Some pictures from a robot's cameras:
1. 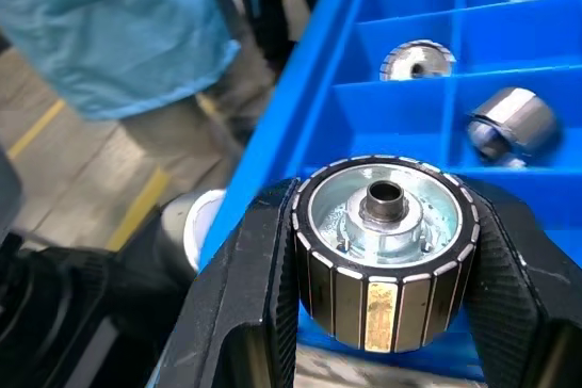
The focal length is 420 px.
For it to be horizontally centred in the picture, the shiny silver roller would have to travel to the left.
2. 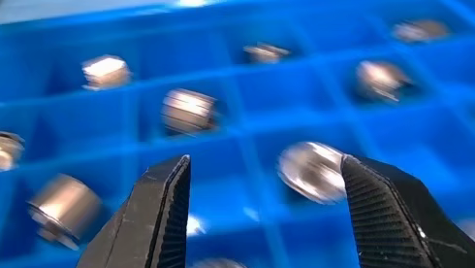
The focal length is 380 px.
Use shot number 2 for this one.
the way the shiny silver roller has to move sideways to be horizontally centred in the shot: right.
